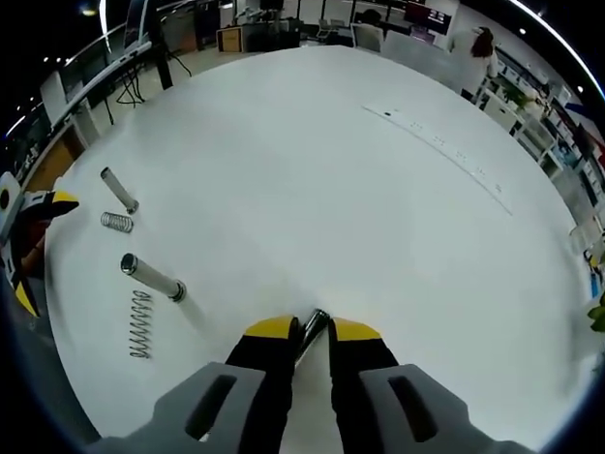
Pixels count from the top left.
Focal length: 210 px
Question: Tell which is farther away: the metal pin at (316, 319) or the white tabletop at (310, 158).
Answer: white tabletop

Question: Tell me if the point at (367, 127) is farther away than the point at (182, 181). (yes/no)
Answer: Yes.

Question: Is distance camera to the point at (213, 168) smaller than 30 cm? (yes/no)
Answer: Yes.

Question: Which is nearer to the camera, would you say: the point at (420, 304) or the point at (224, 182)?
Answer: point at (420, 304)

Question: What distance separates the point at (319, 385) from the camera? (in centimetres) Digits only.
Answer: 10.0

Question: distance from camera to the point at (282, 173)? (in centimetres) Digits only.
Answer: 18.6

